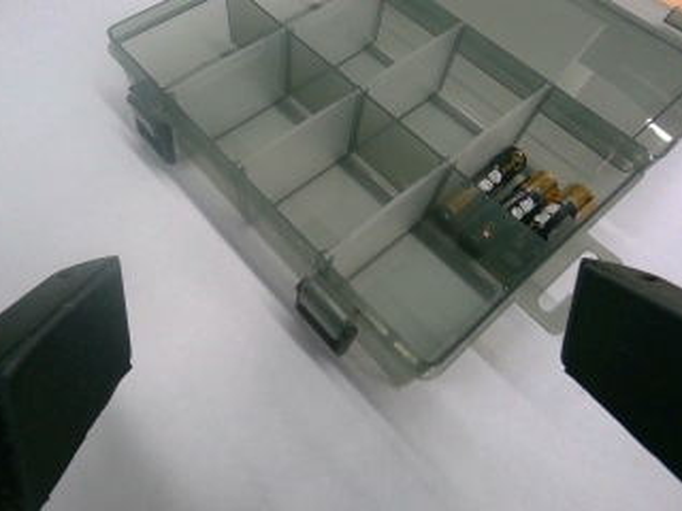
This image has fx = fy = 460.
Q: Does the box at (318, 169) lie beyond 40 centimeters of the camera?
A: No.
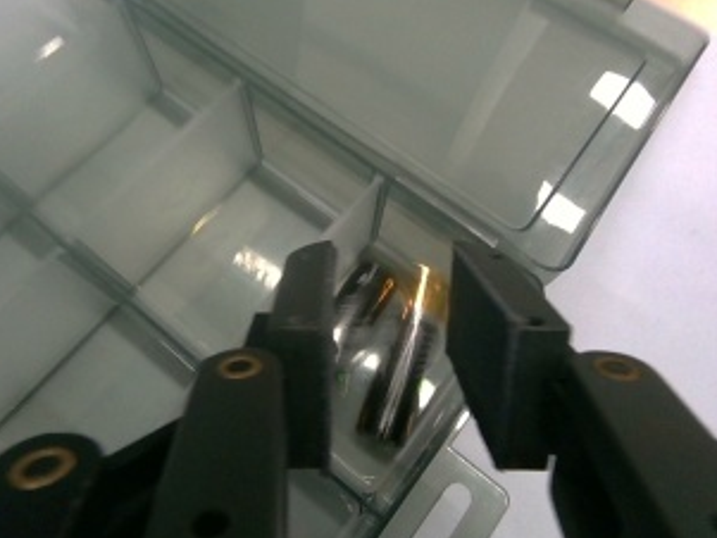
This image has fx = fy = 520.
Q: Does the dark battery at (401, 360) lie beyond 8 centimeters of the camera?
A: Yes.
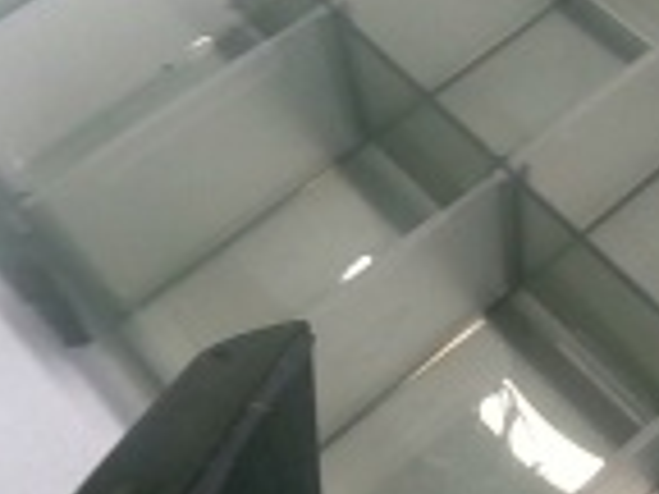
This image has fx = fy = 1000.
Q: Does pixel (652, 203) lie beyond 10 centimeters of the camera?
A: Yes.
